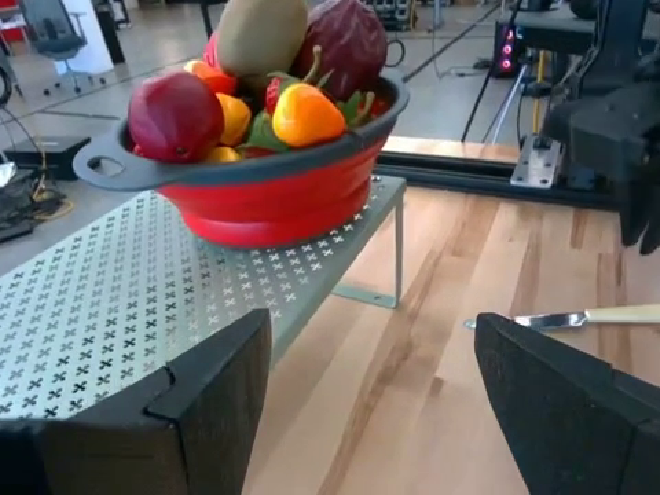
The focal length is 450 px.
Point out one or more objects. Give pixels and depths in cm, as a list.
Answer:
- knife [619, 315]: 38.8 cm
- fruits [307, 117]: 21.8 cm

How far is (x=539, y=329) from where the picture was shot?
1.286 feet

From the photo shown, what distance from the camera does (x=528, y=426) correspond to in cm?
8.3

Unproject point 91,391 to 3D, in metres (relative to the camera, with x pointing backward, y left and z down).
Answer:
(-0.213, 0.115, 0.069)

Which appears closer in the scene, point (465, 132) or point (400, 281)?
point (400, 281)

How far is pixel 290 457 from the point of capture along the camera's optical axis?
0.32 m

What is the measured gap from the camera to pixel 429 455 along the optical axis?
30.8 cm

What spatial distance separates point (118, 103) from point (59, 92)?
3.279 ft

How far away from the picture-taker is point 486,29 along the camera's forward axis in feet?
16.93

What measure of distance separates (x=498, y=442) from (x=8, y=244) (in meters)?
2.77

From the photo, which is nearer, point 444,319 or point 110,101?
point 444,319

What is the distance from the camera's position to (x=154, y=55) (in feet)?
17.03

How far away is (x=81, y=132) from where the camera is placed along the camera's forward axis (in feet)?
11.50

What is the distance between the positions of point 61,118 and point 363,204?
4393 millimetres

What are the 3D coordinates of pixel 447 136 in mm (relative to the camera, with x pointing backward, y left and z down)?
(-2950, -779, -734)

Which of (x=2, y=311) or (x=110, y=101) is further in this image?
(x=110, y=101)

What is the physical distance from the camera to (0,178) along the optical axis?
2761mm

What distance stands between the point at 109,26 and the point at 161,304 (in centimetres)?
578.8
